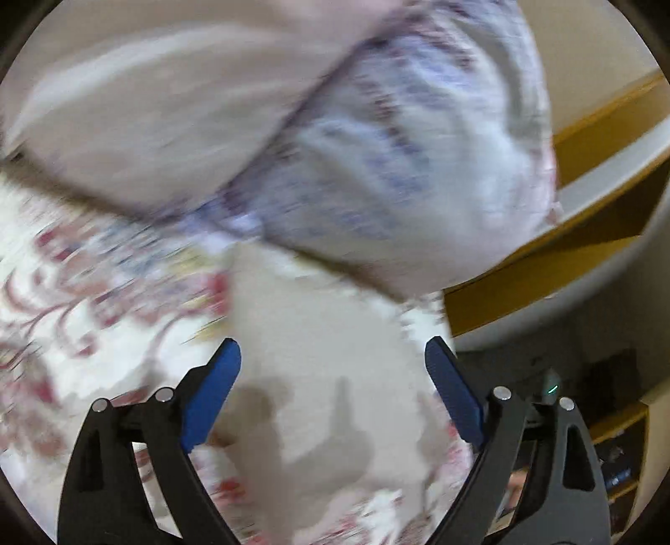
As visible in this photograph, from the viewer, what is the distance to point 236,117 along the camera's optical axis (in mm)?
127

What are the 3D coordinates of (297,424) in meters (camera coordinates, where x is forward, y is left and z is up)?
(0.192, 0.032, -0.125)

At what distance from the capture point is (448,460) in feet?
1.108

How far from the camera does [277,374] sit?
20.4cm

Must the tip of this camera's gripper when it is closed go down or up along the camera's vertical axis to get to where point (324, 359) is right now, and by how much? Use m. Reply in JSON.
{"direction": "down", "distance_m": 0.048}

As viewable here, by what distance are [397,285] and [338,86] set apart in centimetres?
28.3

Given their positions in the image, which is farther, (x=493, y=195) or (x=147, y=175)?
(x=493, y=195)

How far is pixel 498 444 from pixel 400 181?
0.673ft

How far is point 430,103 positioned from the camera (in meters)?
0.158

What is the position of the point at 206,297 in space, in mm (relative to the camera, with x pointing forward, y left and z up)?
(188, 103, -17)

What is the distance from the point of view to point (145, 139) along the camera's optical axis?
102 mm

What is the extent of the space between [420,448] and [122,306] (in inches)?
15.20

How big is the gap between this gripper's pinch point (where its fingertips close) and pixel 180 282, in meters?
0.131

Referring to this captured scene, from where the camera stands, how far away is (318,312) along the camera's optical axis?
27.4 cm

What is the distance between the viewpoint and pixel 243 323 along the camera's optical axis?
0.205 meters

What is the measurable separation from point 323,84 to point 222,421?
254 millimetres

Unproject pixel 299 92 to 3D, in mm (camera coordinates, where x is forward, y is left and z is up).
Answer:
(139, 24, 123)

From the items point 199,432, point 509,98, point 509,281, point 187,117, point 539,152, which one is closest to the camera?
point 199,432

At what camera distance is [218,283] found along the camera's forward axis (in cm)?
20.2

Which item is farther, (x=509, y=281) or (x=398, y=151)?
(x=509, y=281)

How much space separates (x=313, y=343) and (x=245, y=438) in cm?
11.8

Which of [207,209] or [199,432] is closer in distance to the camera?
[199,432]

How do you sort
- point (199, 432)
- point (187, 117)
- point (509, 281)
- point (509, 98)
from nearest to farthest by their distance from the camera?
point (199, 432), point (187, 117), point (509, 98), point (509, 281)

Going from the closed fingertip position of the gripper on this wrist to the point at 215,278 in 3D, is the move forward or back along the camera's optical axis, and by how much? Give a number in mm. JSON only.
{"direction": "forward", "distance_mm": 71}

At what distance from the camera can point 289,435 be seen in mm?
181

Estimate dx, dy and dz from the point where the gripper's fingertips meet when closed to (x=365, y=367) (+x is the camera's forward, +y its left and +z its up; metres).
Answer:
(0.160, -0.036, -0.072)

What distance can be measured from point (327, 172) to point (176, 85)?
0.445 ft
